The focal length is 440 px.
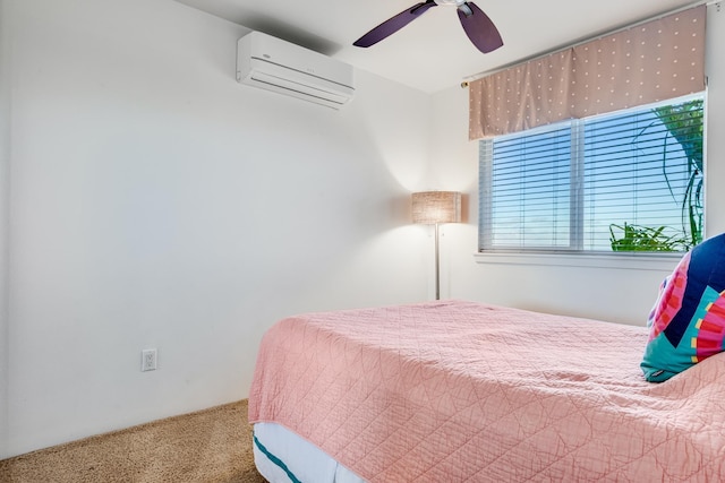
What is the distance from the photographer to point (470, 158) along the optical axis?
3.50 metres

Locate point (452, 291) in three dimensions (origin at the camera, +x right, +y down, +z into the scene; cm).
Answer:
(75, 41, 362)

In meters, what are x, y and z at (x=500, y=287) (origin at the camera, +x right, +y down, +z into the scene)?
(1.04, 0.35, 3.30)

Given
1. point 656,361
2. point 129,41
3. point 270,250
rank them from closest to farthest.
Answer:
point 656,361 → point 129,41 → point 270,250

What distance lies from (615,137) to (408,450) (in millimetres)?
2527

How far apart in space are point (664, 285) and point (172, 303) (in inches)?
88.9

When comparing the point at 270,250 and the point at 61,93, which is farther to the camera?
the point at 270,250

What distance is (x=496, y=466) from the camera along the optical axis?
3.13 feet

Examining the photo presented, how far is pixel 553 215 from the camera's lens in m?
3.08

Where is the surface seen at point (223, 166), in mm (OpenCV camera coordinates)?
(-825, -445, 2600)

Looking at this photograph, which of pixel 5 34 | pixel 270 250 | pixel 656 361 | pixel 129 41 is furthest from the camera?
pixel 270 250

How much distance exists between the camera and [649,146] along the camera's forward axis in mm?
2635

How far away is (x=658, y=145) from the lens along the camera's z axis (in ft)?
8.54

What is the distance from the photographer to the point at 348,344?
1.48m

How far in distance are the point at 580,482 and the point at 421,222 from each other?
2.63 m

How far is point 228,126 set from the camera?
2.62m

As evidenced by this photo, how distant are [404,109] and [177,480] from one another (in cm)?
300

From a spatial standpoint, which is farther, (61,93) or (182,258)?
(182,258)

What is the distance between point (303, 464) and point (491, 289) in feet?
7.36

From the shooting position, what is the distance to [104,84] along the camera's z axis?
2.19 m

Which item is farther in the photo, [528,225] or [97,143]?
[528,225]

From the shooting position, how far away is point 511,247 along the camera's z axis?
10.9 feet

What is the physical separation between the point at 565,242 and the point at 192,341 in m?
2.49
